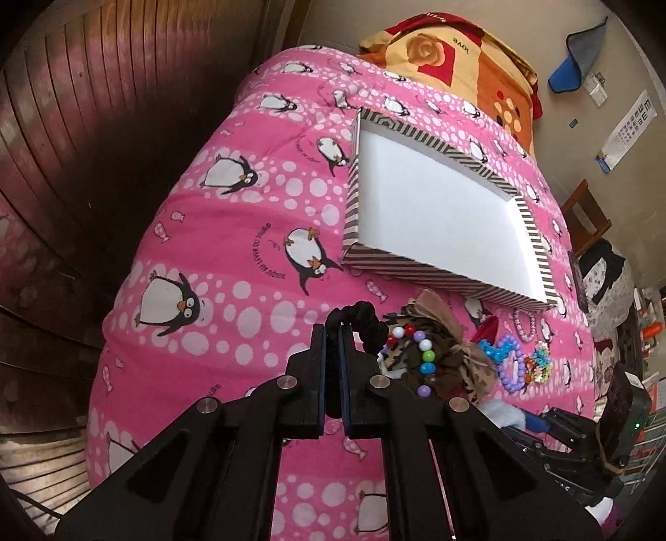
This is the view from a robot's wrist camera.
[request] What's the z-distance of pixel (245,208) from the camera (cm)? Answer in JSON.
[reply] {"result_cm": 20.9}
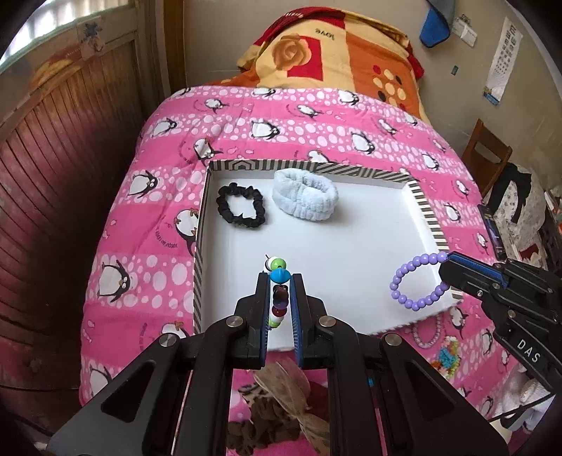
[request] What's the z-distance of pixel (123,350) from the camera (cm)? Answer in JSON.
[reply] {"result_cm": 16.1}
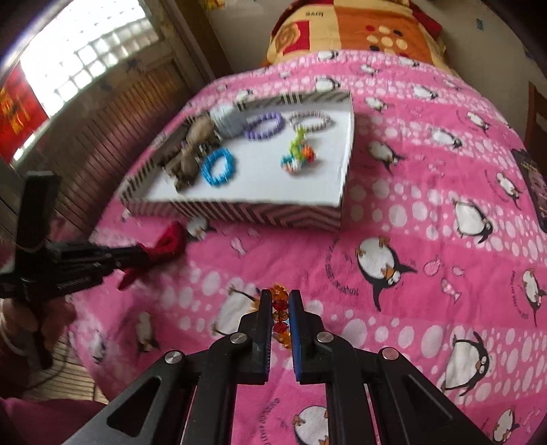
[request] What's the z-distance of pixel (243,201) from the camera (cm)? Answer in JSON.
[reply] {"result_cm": 17.1}
